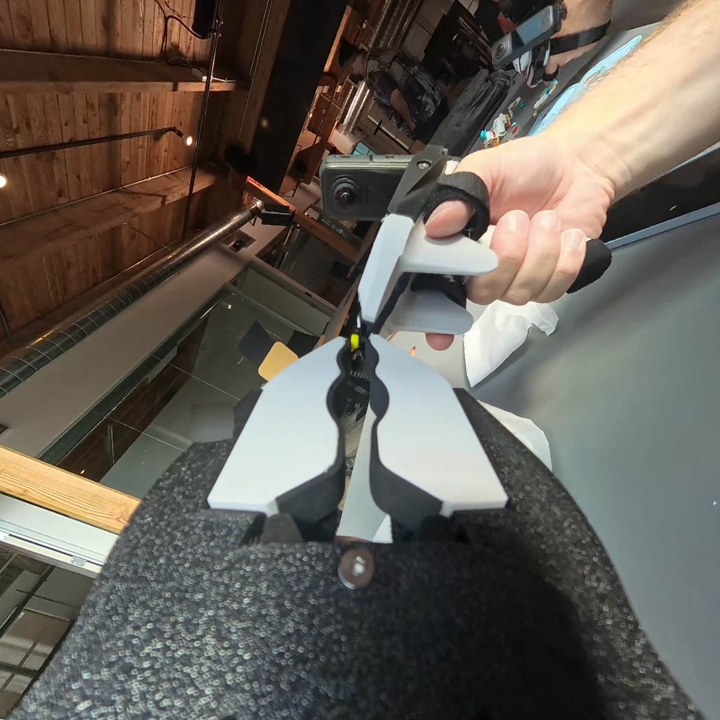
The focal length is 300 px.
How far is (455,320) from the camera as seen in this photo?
18.3 cm

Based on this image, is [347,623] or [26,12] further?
[26,12]

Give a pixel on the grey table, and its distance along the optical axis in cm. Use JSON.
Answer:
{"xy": [623, 389], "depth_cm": 23.6}

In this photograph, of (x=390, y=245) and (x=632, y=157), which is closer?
(x=390, y=245)

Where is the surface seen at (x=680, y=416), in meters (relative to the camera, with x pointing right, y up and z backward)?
(0.208, -0.036, -0.196)

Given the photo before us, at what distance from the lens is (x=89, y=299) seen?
12.522 feet

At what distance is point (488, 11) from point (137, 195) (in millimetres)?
3800

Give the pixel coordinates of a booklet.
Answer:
[584, 86]

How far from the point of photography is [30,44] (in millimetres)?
2075

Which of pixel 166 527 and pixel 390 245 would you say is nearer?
pixel 166 527

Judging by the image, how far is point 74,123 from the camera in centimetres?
260.8

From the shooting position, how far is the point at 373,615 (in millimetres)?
44

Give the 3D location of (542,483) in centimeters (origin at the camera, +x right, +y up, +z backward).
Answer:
(4.0, -2.7, -6.7)

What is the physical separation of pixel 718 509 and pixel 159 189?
198.55 inches

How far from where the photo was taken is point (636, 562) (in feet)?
0.584

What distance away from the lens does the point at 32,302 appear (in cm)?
323.1

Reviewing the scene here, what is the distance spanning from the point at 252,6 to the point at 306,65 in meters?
0.784

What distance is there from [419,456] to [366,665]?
40mm

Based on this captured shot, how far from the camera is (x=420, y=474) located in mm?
69
